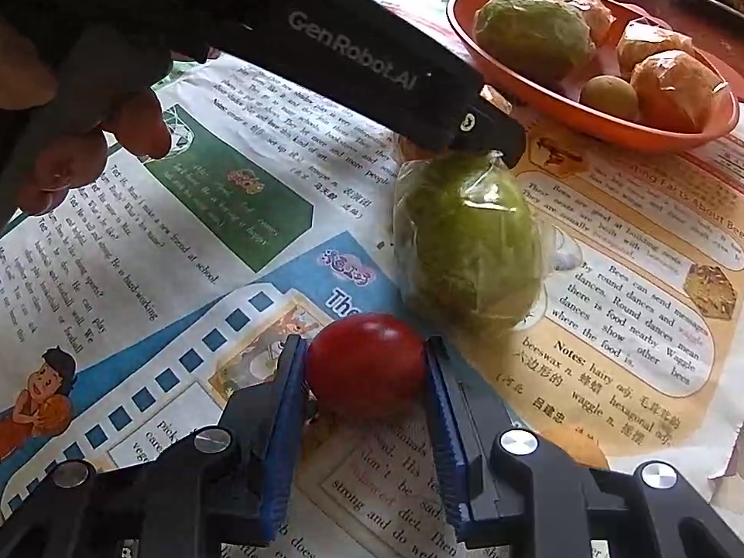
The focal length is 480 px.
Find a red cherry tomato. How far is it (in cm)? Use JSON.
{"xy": [367, 361], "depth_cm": 10.8}
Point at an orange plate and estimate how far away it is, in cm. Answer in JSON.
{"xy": [560, 103], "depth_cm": 16.7}
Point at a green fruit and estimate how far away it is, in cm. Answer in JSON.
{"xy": [534, 33], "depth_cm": 17.8}
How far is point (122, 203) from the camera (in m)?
0.17
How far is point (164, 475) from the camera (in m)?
0.07
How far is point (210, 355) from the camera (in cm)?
13.3
